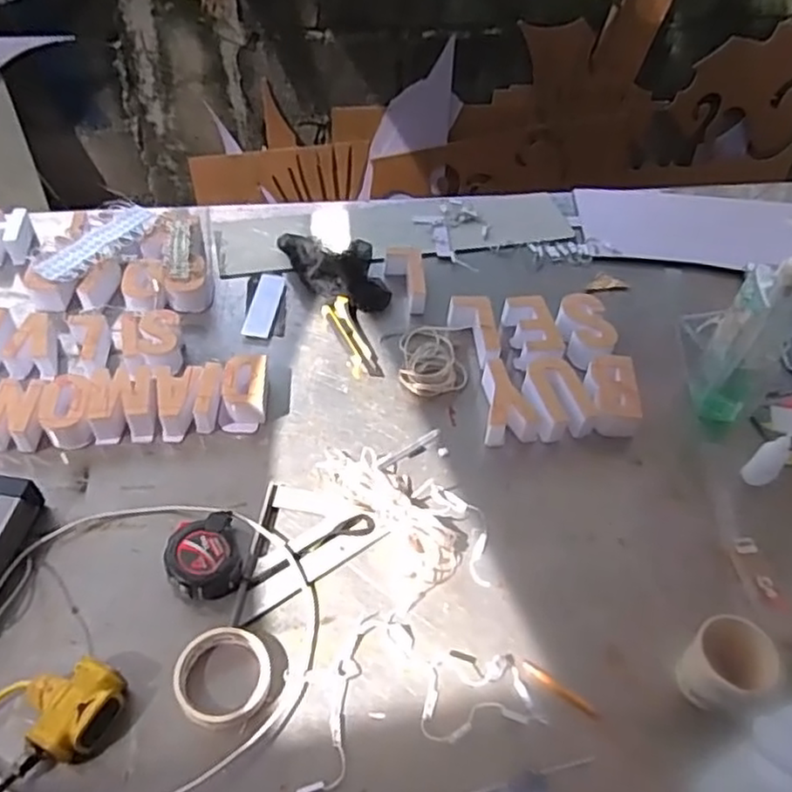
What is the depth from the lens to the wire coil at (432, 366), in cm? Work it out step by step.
Opposite edges: (432, 326), (432, 397)
True size across the view ≈ 10.0 cm
Apparent size = 397 − 326 = 71 px
Focal length ≈ 690 px
Distance = focal length × true size / apparent size = 690 × 10.0 / 71 = 97.2 cm
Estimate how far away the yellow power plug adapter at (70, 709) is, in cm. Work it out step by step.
Opposite edges: (81, 659), (80, 759)
True size across the view ≈ 9.3 cm
Apparent size = √((81 − 80)² + (759 − 659)²) = 100 px
Distance = focal length × true size / apparent size = 690 × 9.3 / 100 = 64.2 cm
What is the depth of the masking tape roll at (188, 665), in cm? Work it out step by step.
Opposite edges: (221, 627), (221, 726)
True size across the view ≈ 9.6 cm
Apparent size = 726 − 627 = 99 px
Distance = focal length × true size / apparent size = 690 × 9.6 / 99 = 66.9 cm
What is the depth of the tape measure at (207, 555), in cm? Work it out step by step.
Opposite edges: (213, 512), (213, 600)
True size across the view ≈ 9.5 cm
Apparent size = 600 − 512 = 88 px
Distance = focal length × true size / apparent size = 690 × 9.5 / 88 = 74.5 cm
